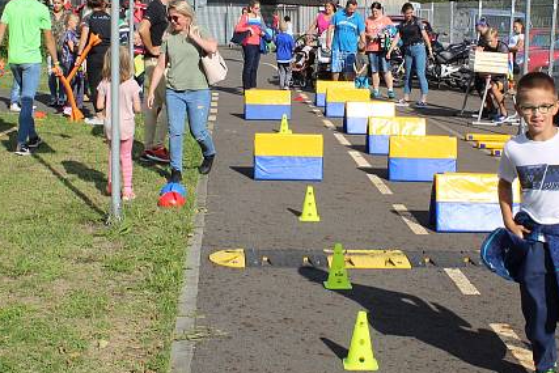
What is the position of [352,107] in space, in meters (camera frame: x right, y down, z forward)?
(1.13, -1.21, 16.52)

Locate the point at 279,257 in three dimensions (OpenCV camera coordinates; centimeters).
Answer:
(0, 54, 822)

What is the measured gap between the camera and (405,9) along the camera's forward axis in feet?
71.8

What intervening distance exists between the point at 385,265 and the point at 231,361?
101 inches

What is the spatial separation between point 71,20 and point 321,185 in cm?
888

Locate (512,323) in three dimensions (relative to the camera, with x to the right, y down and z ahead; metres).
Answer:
(1.44, 0.85, 6.66)

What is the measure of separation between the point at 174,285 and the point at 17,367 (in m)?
1.76

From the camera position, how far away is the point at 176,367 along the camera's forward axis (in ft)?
18.5

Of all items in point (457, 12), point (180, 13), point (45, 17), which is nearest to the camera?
point (180, 13)

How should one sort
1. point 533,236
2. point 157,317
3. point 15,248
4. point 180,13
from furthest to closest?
point 180,13, point 15,248, point 157,317, point 533,236

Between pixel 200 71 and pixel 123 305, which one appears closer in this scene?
pixel 123 305

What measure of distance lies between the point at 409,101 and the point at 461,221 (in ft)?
43.9

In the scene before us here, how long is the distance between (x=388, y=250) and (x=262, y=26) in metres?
15.5

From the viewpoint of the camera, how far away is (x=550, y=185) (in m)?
5.36

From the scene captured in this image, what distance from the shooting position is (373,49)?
2235 cm

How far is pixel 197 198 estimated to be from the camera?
10.6 m

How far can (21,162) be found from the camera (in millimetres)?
12346

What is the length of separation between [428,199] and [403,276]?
132 inches

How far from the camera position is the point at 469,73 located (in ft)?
71.8

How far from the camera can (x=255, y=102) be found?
1830 cm

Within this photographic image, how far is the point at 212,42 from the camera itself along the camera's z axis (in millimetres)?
10500

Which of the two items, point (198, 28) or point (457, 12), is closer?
point (198, 28)

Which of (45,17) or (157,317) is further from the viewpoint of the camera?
(45,17)
